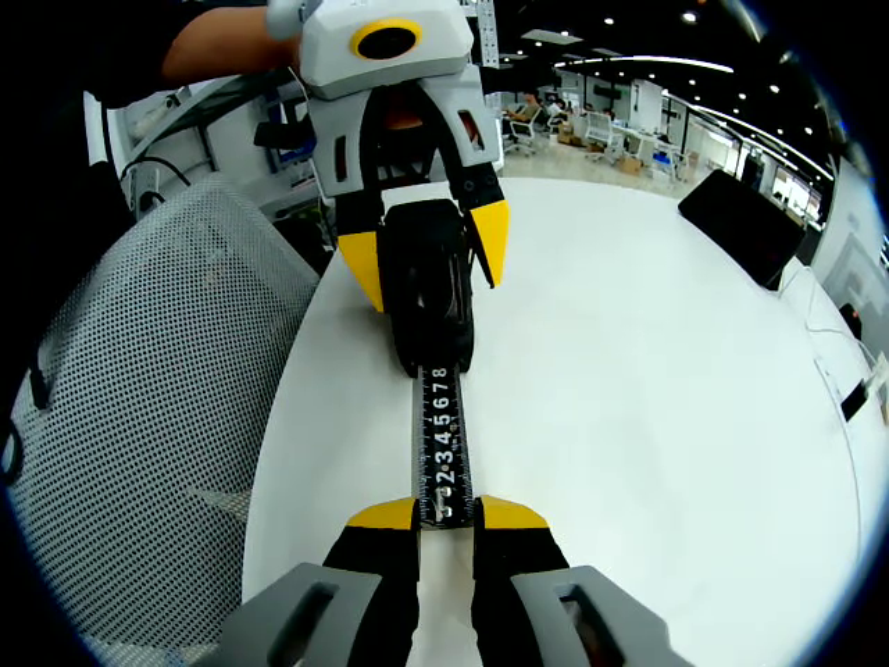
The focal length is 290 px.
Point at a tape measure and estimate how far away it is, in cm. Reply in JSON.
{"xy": [446, 499], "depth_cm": 11.5}
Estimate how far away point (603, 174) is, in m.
2.654
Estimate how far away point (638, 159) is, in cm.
274.2
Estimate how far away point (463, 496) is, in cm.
11.6
